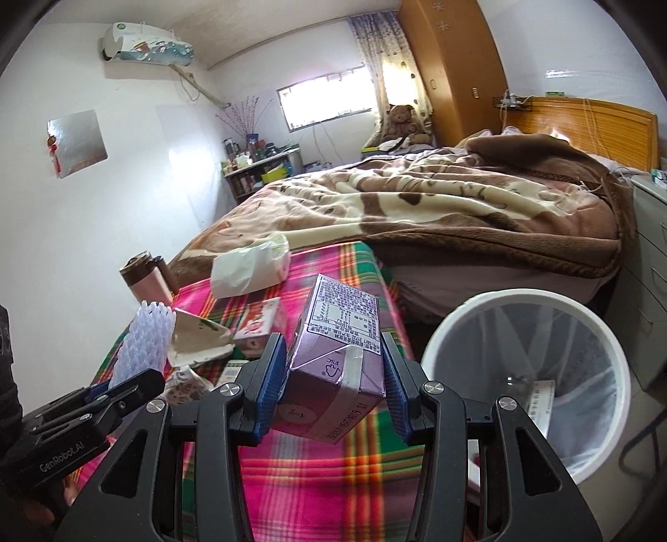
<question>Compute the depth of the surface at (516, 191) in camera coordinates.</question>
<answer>605 millimeters</answer>
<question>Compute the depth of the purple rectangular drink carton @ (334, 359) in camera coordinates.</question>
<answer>92 millimeters</answer>
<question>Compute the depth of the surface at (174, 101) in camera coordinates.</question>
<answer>1539 millimeters</answer>
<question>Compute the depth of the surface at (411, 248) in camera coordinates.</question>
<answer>499 millimeters</answer>
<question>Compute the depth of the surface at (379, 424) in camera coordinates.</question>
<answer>191 millimeters</answer>
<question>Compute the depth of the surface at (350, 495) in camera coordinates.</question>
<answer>141 millimeters</answer>
